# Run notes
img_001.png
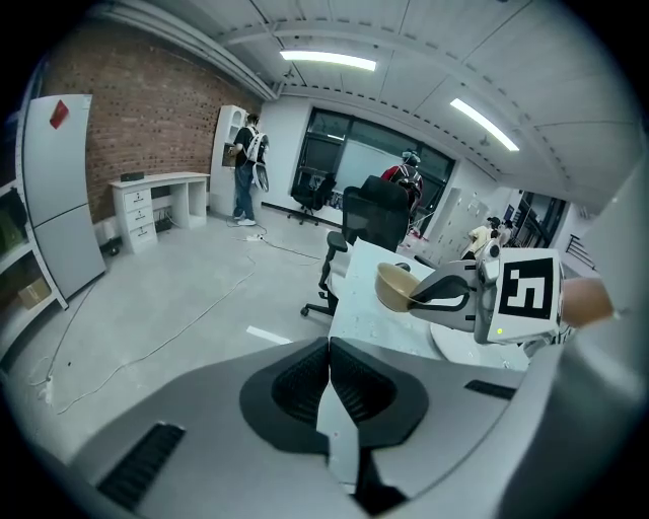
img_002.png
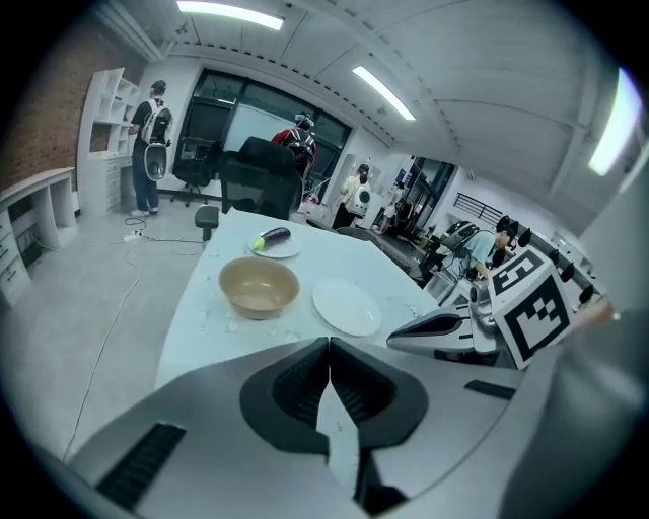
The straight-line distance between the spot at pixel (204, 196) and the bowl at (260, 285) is 3.25 metres.
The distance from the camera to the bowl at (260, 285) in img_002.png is 0.25 metres.
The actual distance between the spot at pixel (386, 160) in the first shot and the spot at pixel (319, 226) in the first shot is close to 2.14 metres.
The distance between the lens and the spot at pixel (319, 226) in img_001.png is 3.14 metres.
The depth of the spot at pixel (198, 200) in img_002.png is 2.20 metres.
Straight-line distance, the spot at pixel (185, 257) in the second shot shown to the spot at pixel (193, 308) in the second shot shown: 1.49 metres.
